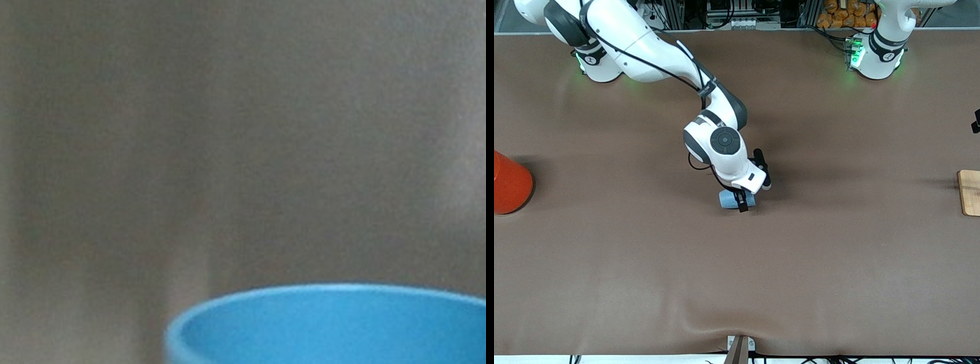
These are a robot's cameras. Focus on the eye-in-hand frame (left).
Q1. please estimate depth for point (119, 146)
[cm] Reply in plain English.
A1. 17.9 cm, roughly.

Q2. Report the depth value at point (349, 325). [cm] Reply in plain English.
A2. Estimated at 16.4 cm.

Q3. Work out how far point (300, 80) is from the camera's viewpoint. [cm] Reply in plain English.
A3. The depth is 17.1 cm.

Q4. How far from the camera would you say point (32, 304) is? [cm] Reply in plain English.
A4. 18.4 cm from the camera.

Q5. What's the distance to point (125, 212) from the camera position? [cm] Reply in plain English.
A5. The camera is 17.9 cm from point (125, 212).

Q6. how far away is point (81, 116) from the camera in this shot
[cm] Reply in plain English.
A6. Estimated at 18.0 cm.

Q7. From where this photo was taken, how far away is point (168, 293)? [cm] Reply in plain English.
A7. Point (168, 293) sits about 17.8 cm away.

